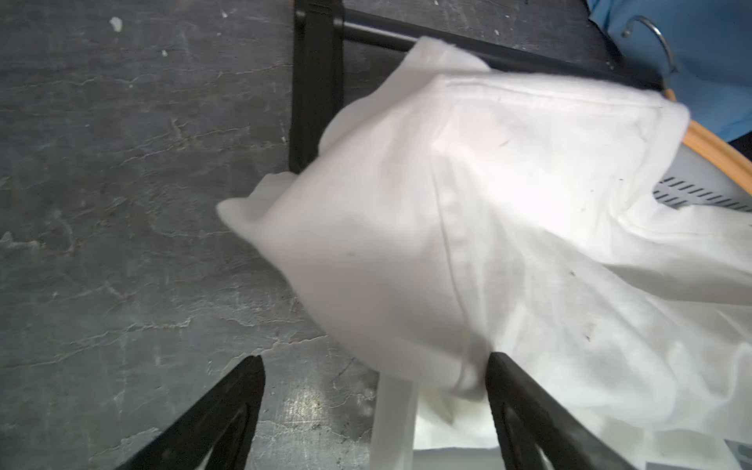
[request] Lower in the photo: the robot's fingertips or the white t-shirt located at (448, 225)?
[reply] the robot's fingertips
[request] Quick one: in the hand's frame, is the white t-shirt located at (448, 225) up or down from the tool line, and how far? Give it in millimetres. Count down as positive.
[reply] -44
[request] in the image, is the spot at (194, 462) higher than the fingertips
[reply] no
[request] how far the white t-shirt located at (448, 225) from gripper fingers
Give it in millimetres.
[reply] 57
